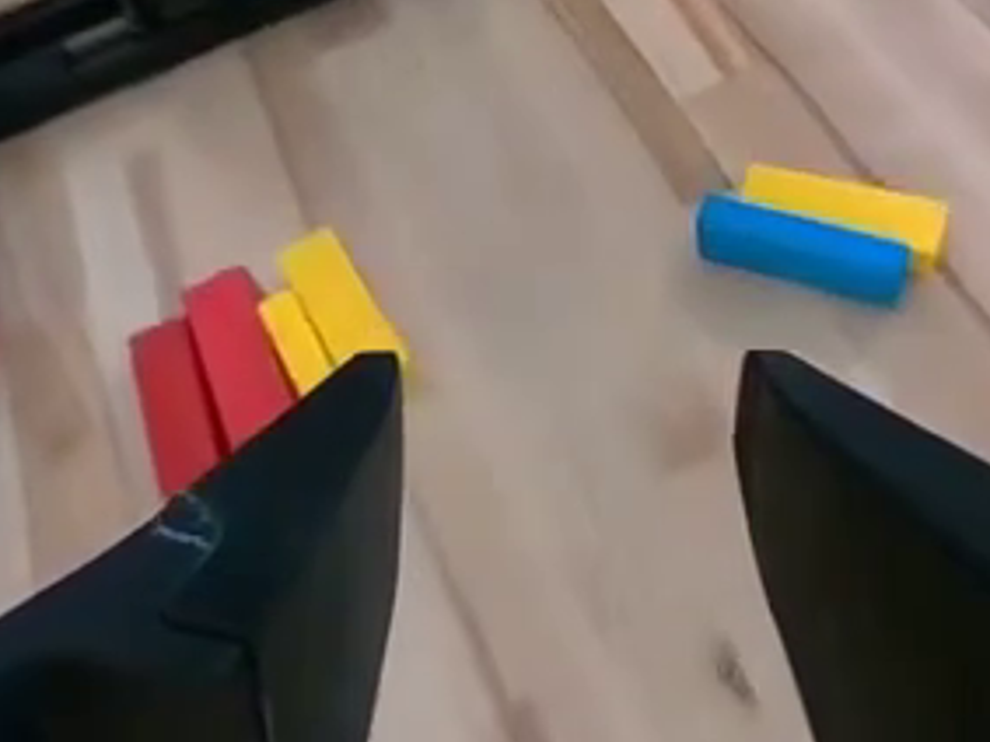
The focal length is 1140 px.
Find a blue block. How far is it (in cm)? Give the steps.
Pixel: (778, 243)
Endpoints: (699, 223), (905, 278)
Size in pixels = sqrt((905 - 699)^2 + (278 - 223)^2) = 213 px
True size: about 7.5 cm
Depth = focal length * true size / size in pixels = 1140 * 7.5 / 213 = 40.1 cm
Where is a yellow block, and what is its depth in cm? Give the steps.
Pixel: (886, 211)
Endpoints: (741, 189), (942, 239)
Size in pixels = sqrt((942 - 741)^2 + (239 - 189)^2) = 207 px
True size: about 7.4 cm
Depth = focal length * true size / size in pixels = 1140 * 7.4 / 207 = 40.8 cm
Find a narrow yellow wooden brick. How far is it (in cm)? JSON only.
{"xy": [288, 323], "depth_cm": 43.6}
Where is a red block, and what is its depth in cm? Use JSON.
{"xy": [250, 383], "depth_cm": 43.2}
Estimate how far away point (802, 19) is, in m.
0.505
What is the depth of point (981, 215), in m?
0.429
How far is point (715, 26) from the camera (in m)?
0.512
